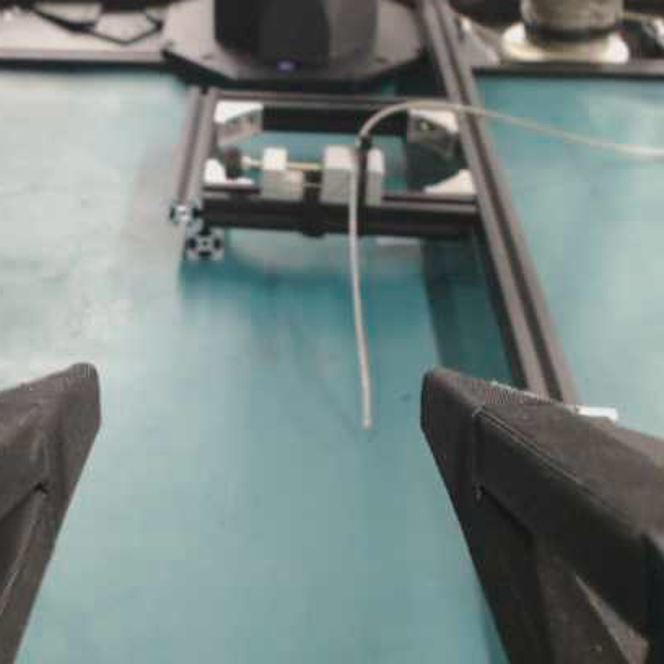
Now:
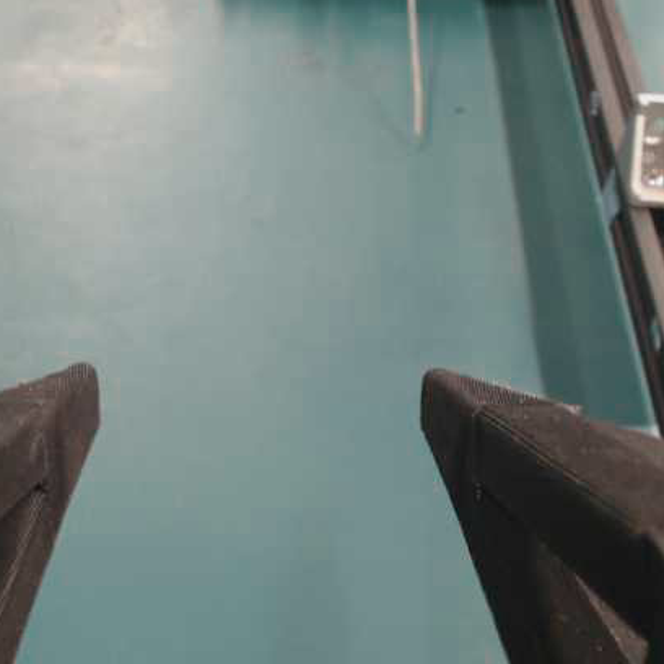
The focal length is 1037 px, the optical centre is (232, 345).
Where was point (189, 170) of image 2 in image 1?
[151, 466]
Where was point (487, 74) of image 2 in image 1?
[429, 358]
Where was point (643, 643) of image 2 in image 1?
on the gripper
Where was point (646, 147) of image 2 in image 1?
hidden
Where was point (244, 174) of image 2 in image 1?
[204, 470]
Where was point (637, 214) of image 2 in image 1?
hidden
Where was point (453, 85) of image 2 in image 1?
[398, 371]
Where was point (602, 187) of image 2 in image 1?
hidden
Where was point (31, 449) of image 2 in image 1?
on the gripper
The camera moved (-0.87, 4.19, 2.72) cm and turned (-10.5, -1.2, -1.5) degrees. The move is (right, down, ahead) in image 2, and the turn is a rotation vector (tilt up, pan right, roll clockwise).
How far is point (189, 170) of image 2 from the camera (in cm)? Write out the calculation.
Match in image 1: (151, 466)
Lens distortion: small
Without the rotation = (151, 466) rotated by (10.5, 1.2, 1.5) degrees = (173, 273)
Shift in y = 273 - 170 = 103 px
Pixels from centre = 273 - 345 = -72 px
Depth = (focal length * move down - pixels from centre * move ahead) / shift = (1037 * 4.19 - (-72) * 2.72) / 103 = (4345.03 - (-195.84)) / 103 = 4540.87 / 103 = 44.1 cm
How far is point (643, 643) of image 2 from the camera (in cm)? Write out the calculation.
Match in image 1: it moves with the camera, so can't triangulate
Depth ≈ 8.9 cm
